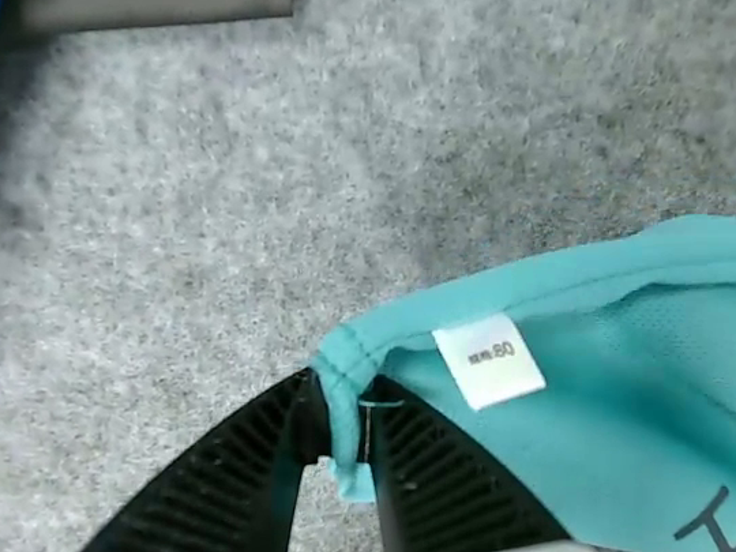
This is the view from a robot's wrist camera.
Of the two, pixel (361,51) and pixel (194,476), which is closest to the camera?
pixel (194,476)

How far back from the lens is pixel (731,190)? Measure in inches. Digits only.
6.3

how far away is pixel (718,199) from the camera in this shot
Measure in inches. Digits only.
6.3

What's the range from the camera to pixel (656,109)? Measure in inches. Digits only.
6.1

What's the depth to pixel (712,205)? Measure in inches. Digits only.
6.3

